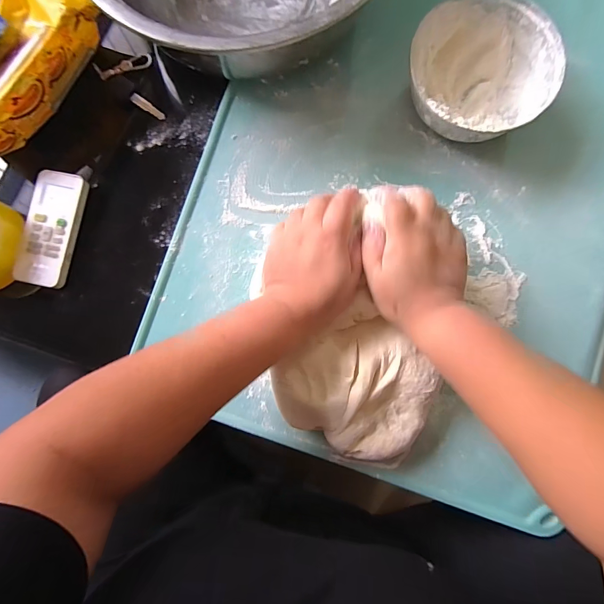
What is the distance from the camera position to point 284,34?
0.32m

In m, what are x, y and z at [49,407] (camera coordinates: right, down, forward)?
(-0.159, 0.067, 0.211)

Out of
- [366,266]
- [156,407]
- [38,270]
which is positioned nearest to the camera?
[156,407]

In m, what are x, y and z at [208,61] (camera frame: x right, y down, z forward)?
(-0.103, -0.260, 0.394)

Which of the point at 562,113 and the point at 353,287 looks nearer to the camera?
the point at 353,287

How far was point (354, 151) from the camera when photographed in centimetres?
41.7

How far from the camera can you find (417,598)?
204 mm

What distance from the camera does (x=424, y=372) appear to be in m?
0.33

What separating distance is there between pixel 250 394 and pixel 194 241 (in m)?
0.18

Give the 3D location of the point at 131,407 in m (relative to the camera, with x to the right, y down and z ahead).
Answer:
(-0.111, 0.069, 0.220)

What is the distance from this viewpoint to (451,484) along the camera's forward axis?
0.36 m

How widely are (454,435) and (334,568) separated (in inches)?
8.22

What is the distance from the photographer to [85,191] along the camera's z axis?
40.3 centimetres

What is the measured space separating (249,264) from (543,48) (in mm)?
371

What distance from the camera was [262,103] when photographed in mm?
425

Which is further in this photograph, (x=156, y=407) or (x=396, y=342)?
(x=396, y=342)

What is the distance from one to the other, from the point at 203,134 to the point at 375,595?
1.520ft

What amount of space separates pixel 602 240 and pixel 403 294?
0.26 meters

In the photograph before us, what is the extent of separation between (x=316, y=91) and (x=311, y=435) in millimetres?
396

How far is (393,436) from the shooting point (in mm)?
337

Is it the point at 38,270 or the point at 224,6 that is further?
the point at 224,6

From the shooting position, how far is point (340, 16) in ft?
1.04

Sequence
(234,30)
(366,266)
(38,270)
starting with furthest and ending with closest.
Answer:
1. (234,30)
2. (38,270)
3. (366,266)
